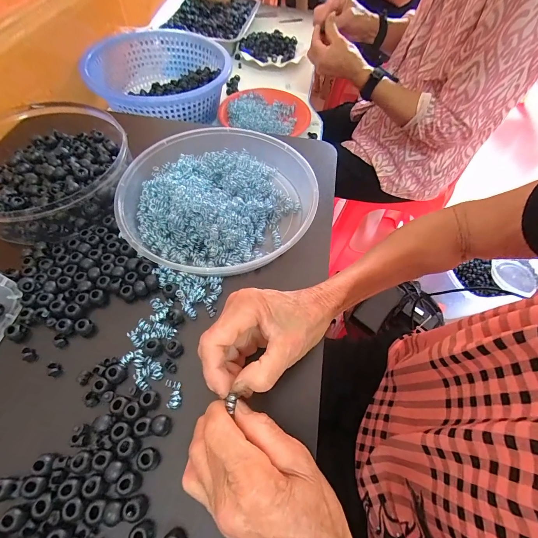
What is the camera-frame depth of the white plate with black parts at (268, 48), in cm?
81.5
